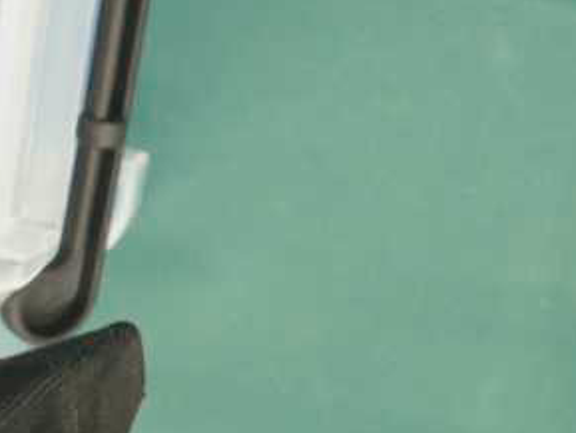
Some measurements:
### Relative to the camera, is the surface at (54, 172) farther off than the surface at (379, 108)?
no

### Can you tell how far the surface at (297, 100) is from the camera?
approximately 367 millimeters

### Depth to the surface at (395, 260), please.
approximately 376 millimeters

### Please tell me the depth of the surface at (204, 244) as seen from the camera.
approximately 382 millimeters

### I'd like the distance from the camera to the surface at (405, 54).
approximately 359 millimeters

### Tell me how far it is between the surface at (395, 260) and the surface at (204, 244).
approximately 56 millimeters

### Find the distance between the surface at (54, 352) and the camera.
approximately 138 millimeters

